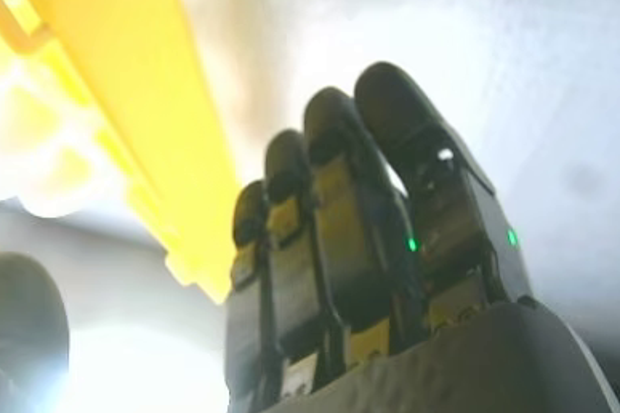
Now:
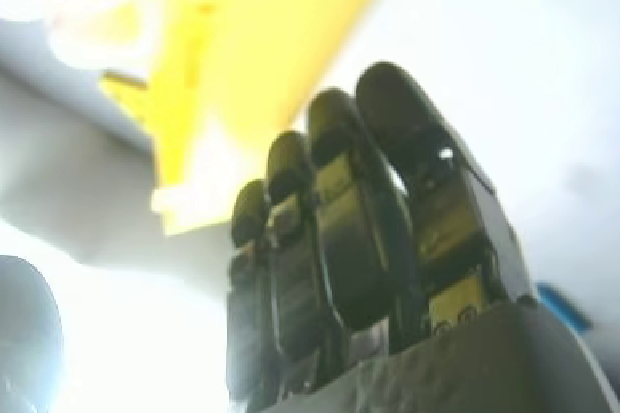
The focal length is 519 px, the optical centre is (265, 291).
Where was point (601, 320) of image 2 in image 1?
hidden
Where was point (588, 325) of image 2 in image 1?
hidden
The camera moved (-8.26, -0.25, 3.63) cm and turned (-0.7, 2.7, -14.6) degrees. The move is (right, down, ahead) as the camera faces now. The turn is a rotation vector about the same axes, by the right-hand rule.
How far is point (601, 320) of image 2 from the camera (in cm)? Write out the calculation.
In image 1: hidden, so can't triangulate
Depth by eye ≈ 27.6 cm
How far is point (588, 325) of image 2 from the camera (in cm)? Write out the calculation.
In image 1: hidden, so can't triangulate
Depth by eye ≈ 28.6 cm
